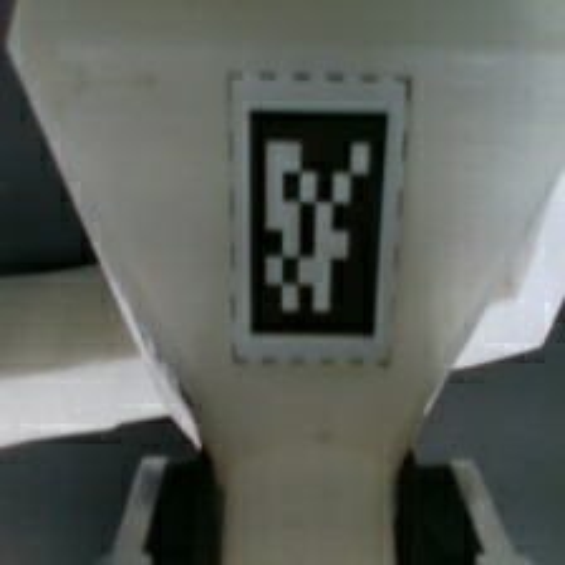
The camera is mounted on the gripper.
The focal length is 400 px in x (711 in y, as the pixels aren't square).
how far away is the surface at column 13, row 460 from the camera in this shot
8.0 in
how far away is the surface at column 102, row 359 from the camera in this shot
6.0 in
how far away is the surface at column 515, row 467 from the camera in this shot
10.0 in
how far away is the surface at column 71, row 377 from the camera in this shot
6.0 in
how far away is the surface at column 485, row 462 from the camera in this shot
9.8 in
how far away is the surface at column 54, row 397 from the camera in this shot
6.0 in
